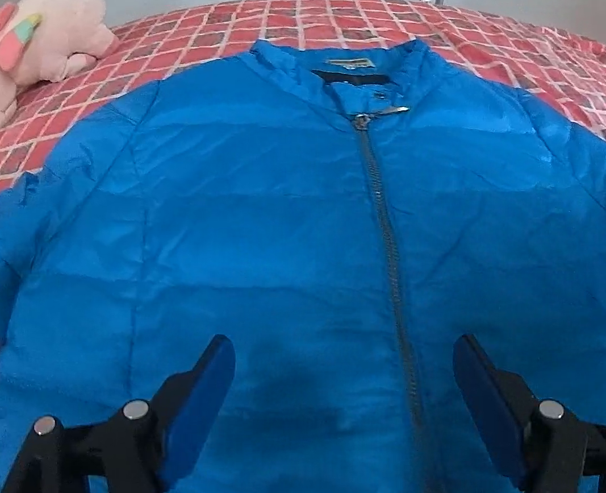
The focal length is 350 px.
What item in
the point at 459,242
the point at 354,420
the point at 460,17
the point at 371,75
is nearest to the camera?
the point at 354,420

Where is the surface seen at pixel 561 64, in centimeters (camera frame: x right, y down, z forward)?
(35.0, -26.0, 34.4)

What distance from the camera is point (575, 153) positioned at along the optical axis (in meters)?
0.23

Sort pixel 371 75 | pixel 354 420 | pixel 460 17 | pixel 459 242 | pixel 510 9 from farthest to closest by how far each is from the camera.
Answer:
pixel 510 9, pixel 460 17, pixel 371 75, pixel 459 242, pixel 354 420

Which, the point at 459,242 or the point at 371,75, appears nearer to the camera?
the point at 459,242

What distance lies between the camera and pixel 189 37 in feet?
1.26

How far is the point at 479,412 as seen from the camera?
7.7cm

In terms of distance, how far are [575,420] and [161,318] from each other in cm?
15.8

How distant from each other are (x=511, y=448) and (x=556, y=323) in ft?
0.39

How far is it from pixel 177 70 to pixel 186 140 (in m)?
0.16

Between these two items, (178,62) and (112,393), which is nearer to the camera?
(112,393)

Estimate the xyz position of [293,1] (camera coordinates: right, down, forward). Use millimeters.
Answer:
(-25, -381, 454)

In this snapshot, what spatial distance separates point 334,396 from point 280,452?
3.1 centimetres

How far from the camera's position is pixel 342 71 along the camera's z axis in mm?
281

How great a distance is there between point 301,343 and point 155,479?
0.09 m

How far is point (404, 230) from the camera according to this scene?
0.18 m

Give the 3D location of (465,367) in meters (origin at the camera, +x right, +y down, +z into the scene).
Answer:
(0.047, 0.035, 0.091)

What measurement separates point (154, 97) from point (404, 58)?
8.80 inches

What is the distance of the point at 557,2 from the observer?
2.096ft

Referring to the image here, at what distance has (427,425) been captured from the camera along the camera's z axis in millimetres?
120

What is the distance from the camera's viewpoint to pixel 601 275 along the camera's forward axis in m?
0.16

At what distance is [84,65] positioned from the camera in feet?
1.25

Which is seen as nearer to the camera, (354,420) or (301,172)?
(354,420)
